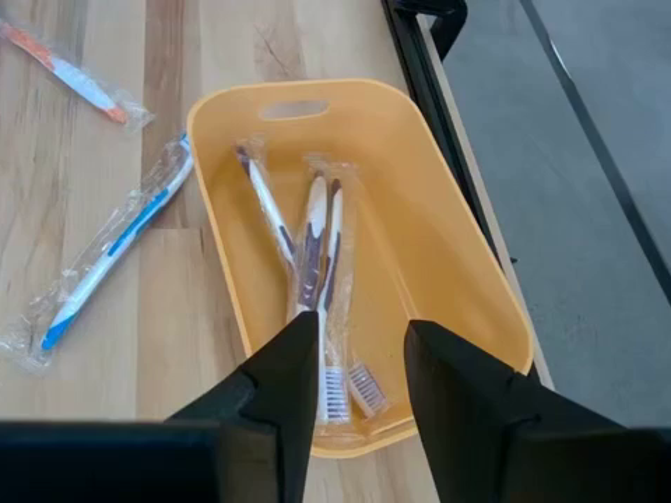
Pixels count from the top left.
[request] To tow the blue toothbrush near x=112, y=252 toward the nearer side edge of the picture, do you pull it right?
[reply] no
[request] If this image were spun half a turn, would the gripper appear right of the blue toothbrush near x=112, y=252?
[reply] no
